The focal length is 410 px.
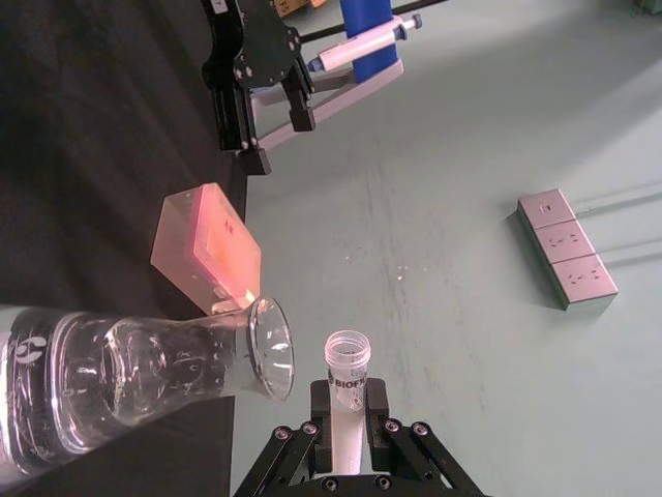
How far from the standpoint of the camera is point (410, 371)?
0.77 metres

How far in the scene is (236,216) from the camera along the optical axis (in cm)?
41.6

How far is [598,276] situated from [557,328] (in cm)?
12.0

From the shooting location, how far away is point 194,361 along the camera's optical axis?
6.44 inches

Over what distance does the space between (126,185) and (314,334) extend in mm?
583

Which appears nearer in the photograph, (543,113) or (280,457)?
(280,457)

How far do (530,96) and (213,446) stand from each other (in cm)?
109.6

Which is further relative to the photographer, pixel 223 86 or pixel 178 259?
pixel 178 259

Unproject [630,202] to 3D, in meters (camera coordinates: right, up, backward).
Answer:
(0.619, 0.096, -0.830)

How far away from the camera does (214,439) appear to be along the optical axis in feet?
1.29

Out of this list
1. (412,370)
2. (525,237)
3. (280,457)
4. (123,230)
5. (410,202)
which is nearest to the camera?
(280,457)

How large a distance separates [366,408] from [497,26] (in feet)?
4.67

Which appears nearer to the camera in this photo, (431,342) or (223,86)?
(223,86)

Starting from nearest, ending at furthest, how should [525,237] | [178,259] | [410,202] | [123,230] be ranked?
[123,230], [178,259], [525,237], [410,202]

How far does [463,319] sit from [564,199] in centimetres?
33.3

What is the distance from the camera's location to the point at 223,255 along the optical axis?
371 mm

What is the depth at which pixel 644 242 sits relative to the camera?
77.9 centimetres

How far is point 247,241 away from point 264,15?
22.8 centimetres

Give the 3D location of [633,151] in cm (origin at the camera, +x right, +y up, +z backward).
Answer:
(67.3, 21.6, -89.3)

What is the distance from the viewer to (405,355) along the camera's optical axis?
78.3 cm

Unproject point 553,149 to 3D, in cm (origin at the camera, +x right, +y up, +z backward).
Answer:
(52.6, 23.4, -94.9)

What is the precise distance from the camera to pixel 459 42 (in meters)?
1.25

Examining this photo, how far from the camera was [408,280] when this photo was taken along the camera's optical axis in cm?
86.7
